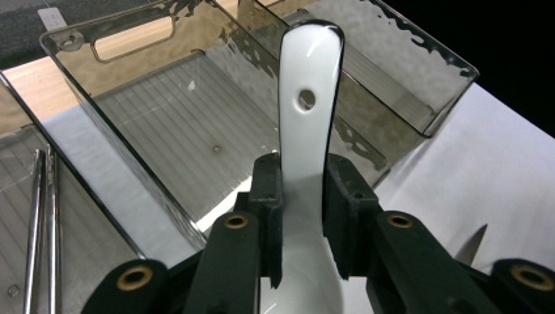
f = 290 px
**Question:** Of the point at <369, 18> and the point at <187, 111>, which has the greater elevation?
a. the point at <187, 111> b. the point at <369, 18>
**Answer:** b

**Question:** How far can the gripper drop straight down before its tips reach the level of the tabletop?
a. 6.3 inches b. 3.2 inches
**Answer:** a

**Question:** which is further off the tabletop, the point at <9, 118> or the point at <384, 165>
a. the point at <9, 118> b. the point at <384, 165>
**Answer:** b

